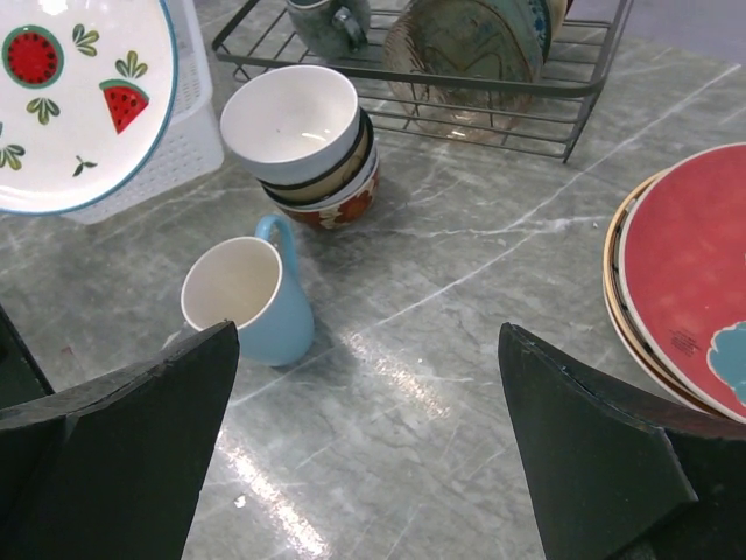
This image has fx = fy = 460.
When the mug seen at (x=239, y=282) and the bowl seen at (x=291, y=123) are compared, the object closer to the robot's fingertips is the mug.
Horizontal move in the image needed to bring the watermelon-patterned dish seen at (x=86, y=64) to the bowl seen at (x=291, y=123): right.
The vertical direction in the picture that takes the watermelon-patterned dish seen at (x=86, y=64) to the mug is down.
